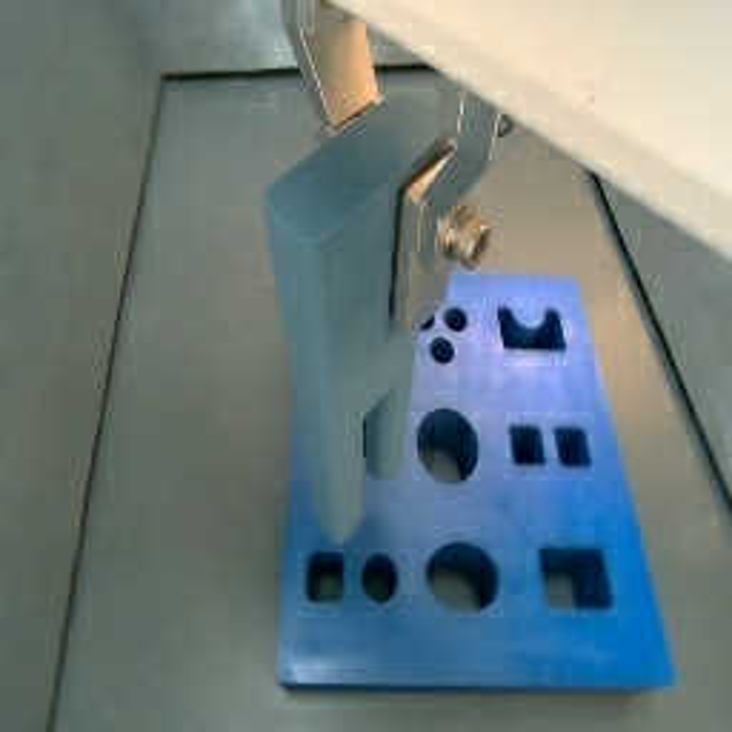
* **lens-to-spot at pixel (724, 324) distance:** 378 millimeters
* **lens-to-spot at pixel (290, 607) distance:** 261 millimeters
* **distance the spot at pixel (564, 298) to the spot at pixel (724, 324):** 146 millimeters
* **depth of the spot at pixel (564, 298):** 364 millimeters
